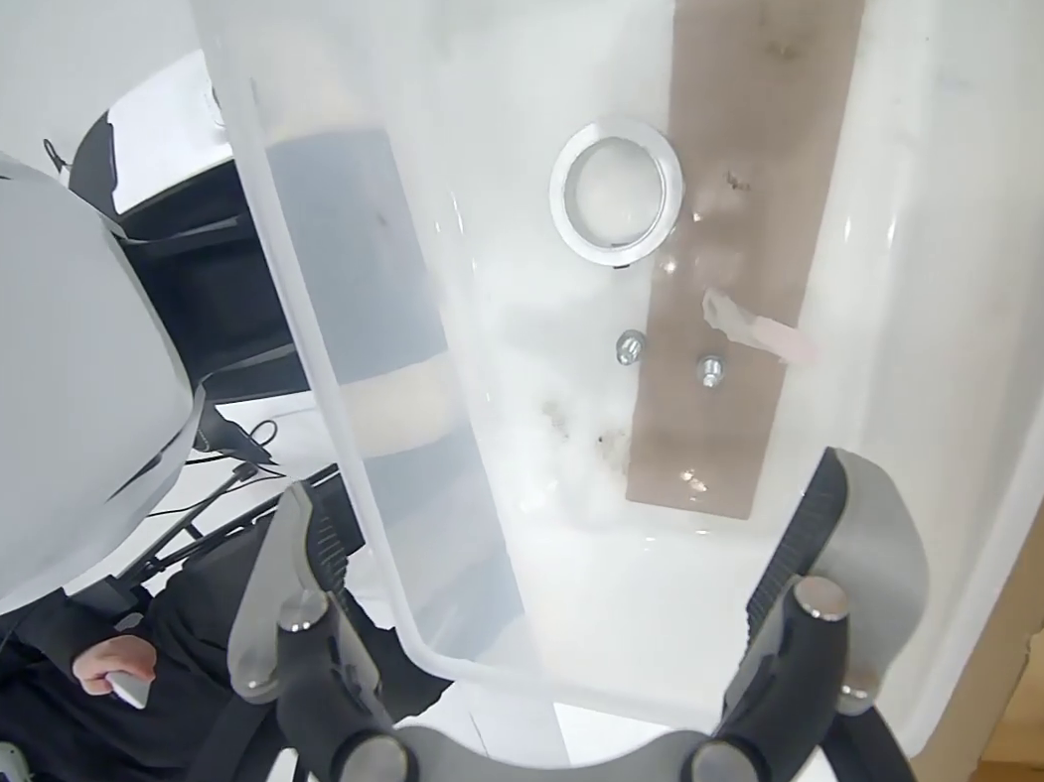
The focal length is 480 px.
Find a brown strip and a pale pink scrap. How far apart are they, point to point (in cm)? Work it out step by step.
Brown strip: pixel (747, 248), depth ~ 18.1 cm
Pale pink scrap: pixel (769, 328), depth ~ 19.2 cm
Gap in the image plane ~ 3.1 cm
Depth gap = 19.2 - 18.1 = 1.1 cm
Total distance = sqrt(gap in the image plane**2 + depth gap**2) = sqrt(3.1**2 + 1.1**2) = 3.3 cm
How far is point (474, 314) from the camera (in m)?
0.223
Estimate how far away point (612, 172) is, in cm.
17.8
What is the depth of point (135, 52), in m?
0.845
